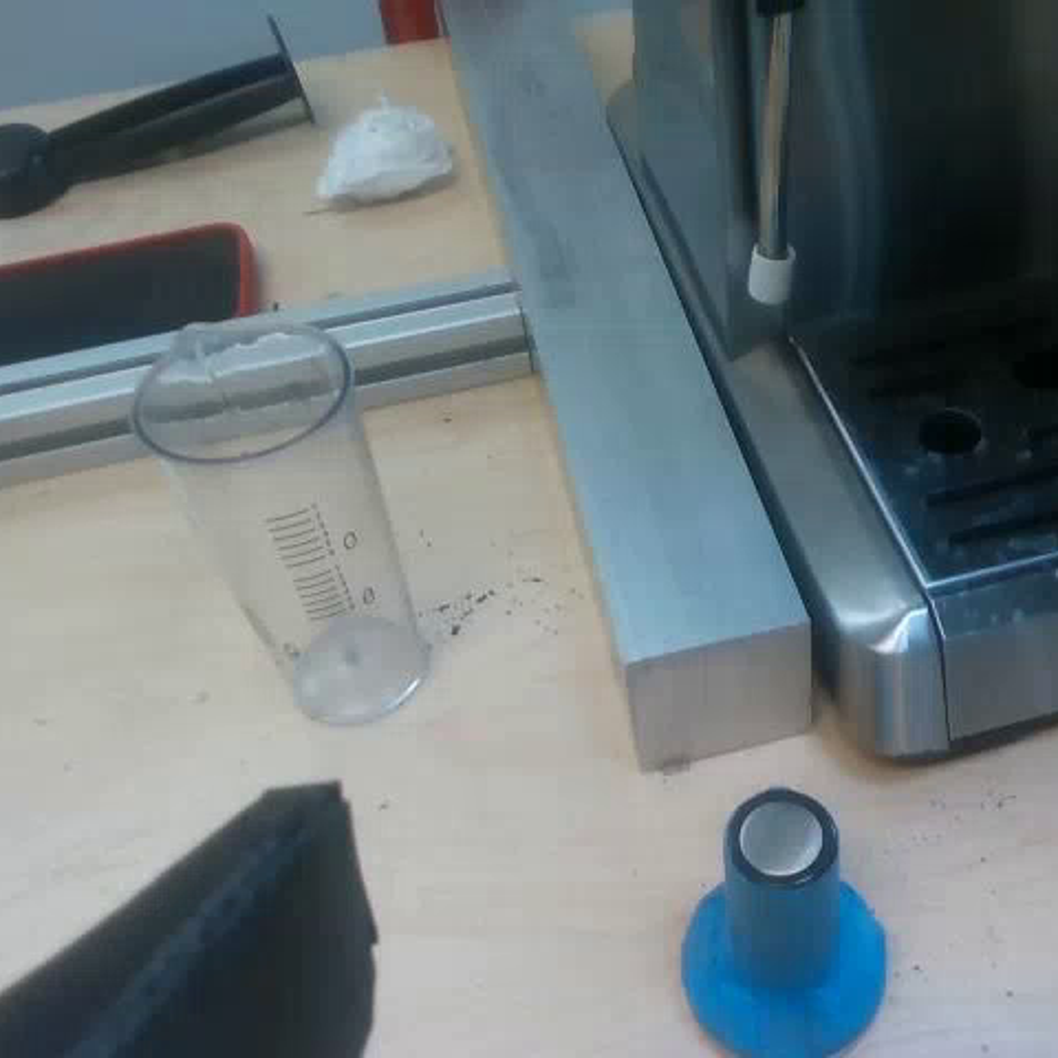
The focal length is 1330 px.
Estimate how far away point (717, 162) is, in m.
0.390
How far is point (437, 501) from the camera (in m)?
0.461
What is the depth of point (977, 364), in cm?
40.7
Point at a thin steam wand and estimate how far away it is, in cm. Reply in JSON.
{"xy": [770, 155], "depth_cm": 36.7}
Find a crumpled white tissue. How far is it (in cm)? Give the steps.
Location: (386, 155)
Edge pixels: (321, 168), (442, 134)
Apparent span = √((442 - 321)² + (168 - 134)²) = 126 px
Real span ≈ 5.3 cm
Distance = focal length × real span / apparent span = 1330 × 5.3 / 126 = 55.9 cm
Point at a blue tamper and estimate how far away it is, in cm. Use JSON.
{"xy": [783, 931], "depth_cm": 30.0}
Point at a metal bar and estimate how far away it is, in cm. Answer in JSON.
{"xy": [622, 375], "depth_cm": 41.7}
